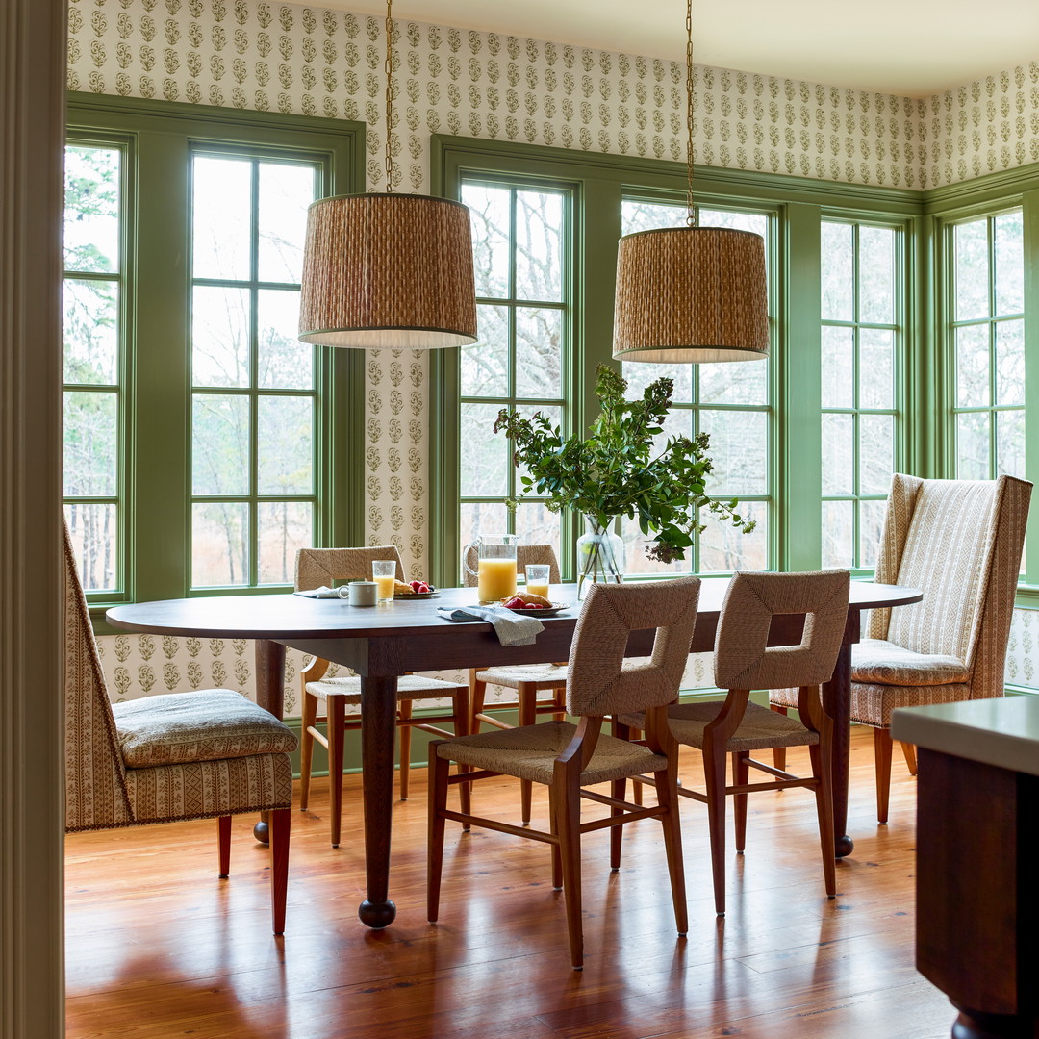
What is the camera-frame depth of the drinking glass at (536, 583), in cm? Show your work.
Edges: (545, 564), (545, 598)
True size across the view ≈ 9.6 cm
Size in pixels = 598 - 564 = 34 px
Focal length ≈ 1140 px
Depth = focal length × true size / size in pixels = 1140 × 9.6 / 34 = 321.9 cm
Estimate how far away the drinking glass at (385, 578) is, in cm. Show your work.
Edges: (384, 560), (384, 601)
True size across the view ≈ 11.9 cm
Size in pixels = 601 - 560 = 41 px
Depth = focal length × true size / size in pixels = 1140 × 11.9 / 41 = 330.9 cm
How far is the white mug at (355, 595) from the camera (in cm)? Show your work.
Edges: (338, 593), (377, 593)
True size across the view ≈ 10.5 cm
Size in pixels = 377 - 338 = 39 px
Depth = focal length × true size / size in pixels = 1140 × 10.5 / 39 = 306.9 cm
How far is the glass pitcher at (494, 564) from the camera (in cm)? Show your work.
Edges: (489, 533), (489, 603)
True size across the view ≈ 19.4 cm
Size in pixels = 603 - 533 = 70 px
Depth = focal length × true size / size in pixels = 1140 × 19.4 / 70 = 315.9 cm
